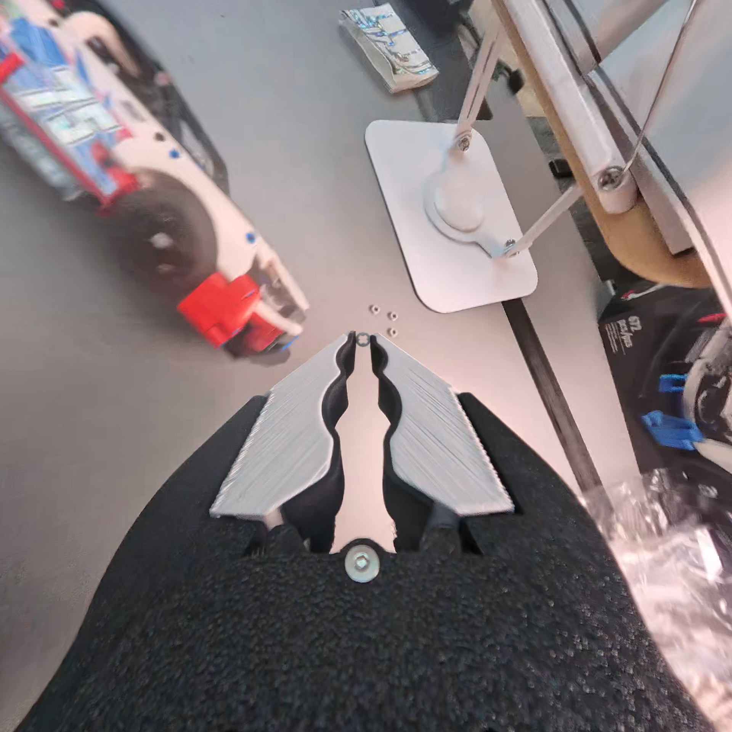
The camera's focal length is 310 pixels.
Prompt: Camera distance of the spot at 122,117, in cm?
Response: around 13.4 cm

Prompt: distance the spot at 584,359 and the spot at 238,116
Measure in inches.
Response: around 17.5 in

